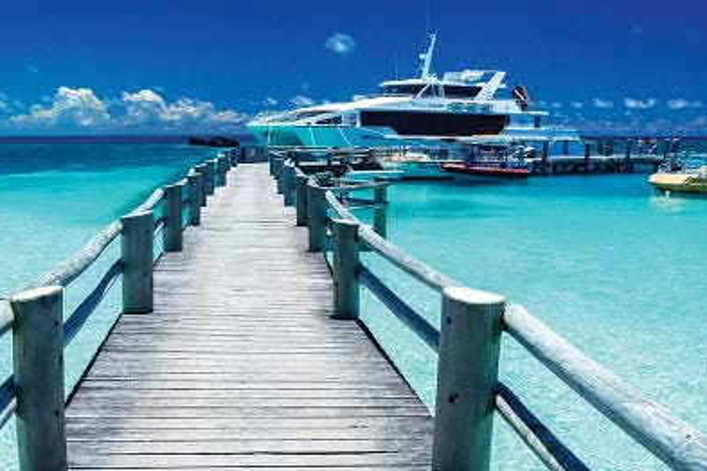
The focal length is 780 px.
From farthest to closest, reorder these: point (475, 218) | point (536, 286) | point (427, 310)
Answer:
point (475, 218)
point (536, 286)
point (427, 310)

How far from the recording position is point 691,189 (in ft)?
147

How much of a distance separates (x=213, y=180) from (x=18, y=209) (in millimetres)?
16657

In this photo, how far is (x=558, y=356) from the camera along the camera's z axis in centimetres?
316

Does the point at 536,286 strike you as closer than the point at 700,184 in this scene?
Yes

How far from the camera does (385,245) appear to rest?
20.1 feet

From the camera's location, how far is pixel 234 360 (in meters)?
6.07

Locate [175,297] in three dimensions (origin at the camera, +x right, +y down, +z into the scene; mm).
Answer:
(-1944, 673, 8341)

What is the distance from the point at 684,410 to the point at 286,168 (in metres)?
11.5

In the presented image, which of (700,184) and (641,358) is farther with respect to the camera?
(700,184)

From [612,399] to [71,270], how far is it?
3.16m

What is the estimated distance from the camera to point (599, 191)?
51.5 metres

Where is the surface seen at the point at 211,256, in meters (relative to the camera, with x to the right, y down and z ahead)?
(-2.06, 0.30, 11.17)

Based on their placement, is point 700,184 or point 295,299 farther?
point 700,184

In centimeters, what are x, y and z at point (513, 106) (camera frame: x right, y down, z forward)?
(1172, -943, 6213)

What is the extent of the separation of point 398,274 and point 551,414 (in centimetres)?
897

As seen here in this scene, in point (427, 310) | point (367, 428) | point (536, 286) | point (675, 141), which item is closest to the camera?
point (367, 428)

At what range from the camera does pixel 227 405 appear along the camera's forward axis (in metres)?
5.03

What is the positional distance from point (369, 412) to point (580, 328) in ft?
33.5

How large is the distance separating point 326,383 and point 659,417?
10.9 feet

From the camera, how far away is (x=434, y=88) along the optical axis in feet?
190

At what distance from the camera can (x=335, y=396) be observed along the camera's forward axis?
5.28m

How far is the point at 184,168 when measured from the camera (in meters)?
65.2
